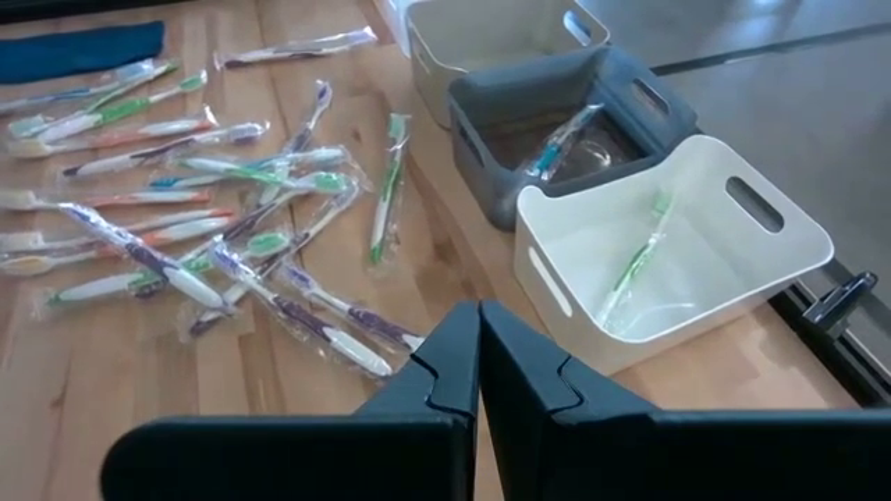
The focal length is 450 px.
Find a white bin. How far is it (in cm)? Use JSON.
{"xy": [728, 259], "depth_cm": 38.8}
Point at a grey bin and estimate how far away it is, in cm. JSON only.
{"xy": [511, 102], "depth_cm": 45.2}
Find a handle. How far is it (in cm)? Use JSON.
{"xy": [830, 311], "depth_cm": 34.1}
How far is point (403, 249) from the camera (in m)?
0.398
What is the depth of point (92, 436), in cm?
30.1
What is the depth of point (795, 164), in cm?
166.9
